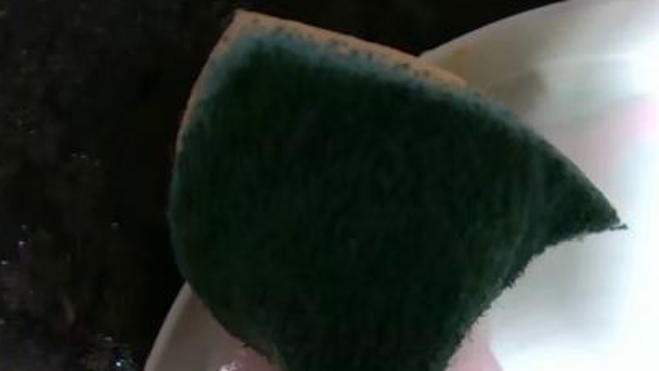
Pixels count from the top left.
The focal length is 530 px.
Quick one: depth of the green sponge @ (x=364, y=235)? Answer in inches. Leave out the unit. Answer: 2.7
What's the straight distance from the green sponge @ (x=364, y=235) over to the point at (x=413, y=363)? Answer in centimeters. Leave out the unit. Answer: 1.9
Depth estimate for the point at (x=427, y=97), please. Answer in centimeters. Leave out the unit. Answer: 6.8
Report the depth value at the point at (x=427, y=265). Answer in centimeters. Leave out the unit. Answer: 6.8
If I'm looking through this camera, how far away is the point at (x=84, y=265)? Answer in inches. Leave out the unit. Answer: 3.8
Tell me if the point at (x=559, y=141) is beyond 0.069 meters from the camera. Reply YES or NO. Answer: YES
